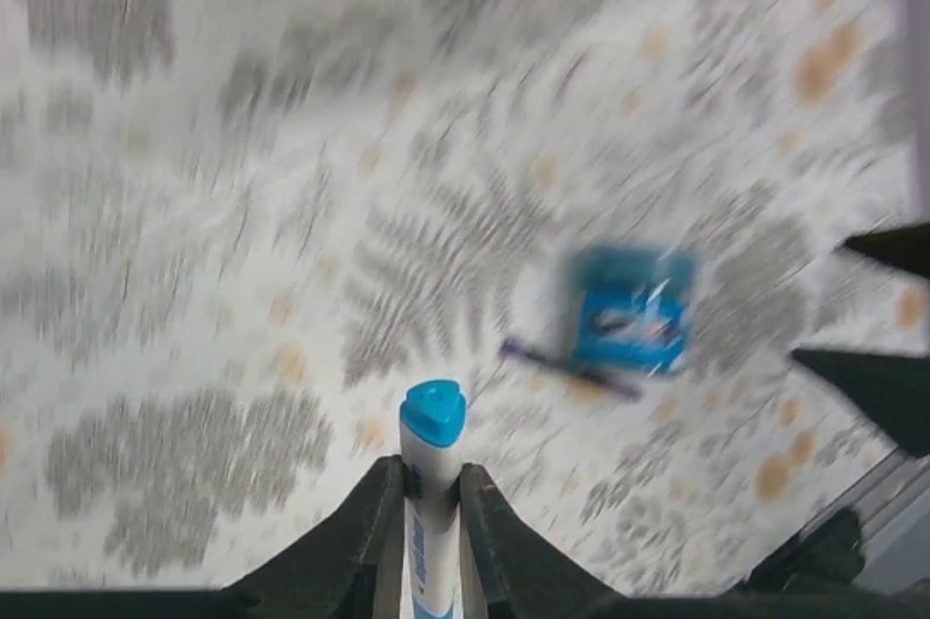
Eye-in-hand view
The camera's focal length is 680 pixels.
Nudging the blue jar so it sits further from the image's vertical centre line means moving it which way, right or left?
right
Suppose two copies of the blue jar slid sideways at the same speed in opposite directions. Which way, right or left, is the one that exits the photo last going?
left
